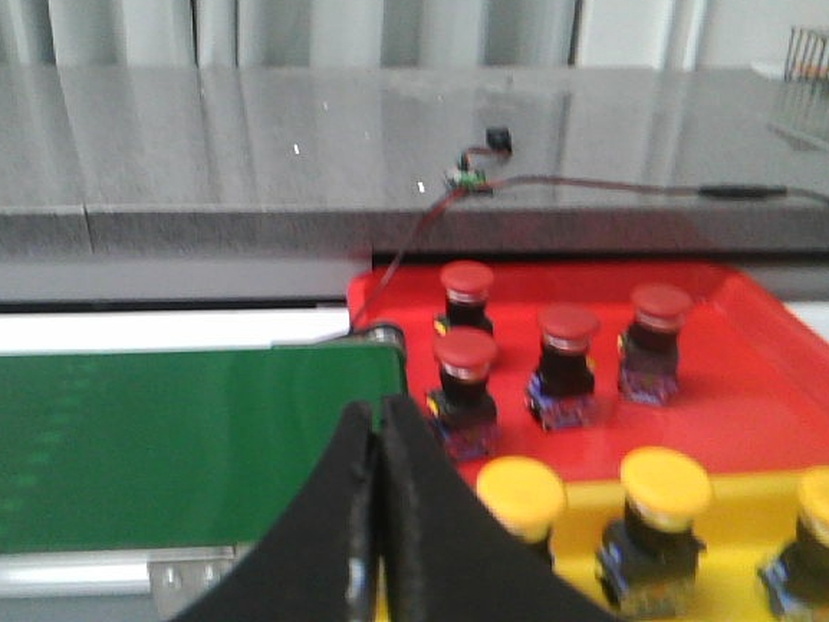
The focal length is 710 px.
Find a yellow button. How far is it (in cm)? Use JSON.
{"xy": [522, 491], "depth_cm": 29.8}
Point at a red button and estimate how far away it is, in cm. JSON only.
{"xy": [467, 348], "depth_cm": 39.9}
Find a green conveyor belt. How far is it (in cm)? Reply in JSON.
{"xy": [62, 453], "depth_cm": 33.2}
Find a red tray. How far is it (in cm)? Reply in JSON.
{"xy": [755, 405], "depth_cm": 47.8}
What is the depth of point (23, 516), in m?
0.297
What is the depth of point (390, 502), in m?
0.086
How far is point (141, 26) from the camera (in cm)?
109.4
